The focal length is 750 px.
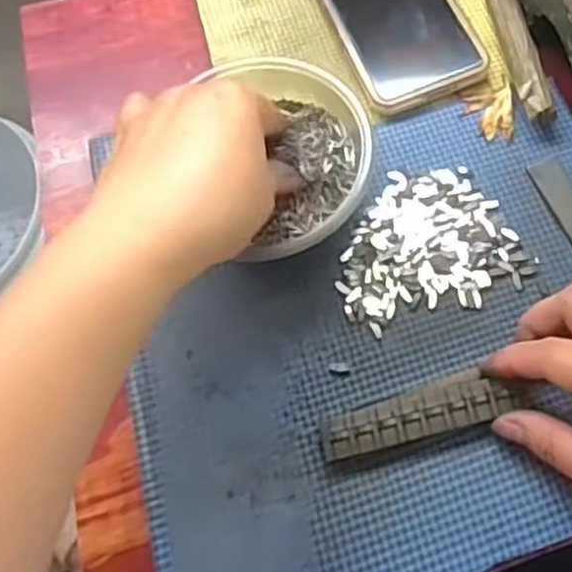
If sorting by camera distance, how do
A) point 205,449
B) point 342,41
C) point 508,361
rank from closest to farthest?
point 508,361 < point 205,449 < point 342,41

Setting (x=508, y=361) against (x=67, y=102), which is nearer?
(x=508, y=361)

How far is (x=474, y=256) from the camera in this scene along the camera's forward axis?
0.392 metres

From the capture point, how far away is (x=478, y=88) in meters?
0.426

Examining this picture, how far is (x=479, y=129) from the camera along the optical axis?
16.45 inches

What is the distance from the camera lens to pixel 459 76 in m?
0.421

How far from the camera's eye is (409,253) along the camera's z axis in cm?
39.6

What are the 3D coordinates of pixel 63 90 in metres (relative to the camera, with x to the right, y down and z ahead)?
(-0.136, -0.123, 0.471)

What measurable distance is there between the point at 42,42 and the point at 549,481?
393mm

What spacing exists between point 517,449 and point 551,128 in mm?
179

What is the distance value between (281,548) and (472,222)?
0.183 meters

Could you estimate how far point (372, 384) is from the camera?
15.12 inches

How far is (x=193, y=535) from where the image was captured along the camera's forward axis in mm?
379

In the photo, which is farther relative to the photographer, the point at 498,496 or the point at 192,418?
the point at 192,418

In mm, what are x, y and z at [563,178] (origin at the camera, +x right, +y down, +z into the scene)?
(156, -59, 400)

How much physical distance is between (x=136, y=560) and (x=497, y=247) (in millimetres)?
229

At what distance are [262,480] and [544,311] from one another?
155 millimetres

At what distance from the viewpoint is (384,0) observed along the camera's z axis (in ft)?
1.454

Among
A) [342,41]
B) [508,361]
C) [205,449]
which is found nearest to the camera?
[508,361]

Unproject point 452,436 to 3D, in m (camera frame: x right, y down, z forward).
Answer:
(0.081, 0.070, 0.368)

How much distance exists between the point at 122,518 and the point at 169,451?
0.119 feet

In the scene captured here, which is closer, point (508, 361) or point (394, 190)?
point (508, 361)

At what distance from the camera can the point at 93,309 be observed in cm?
27.7
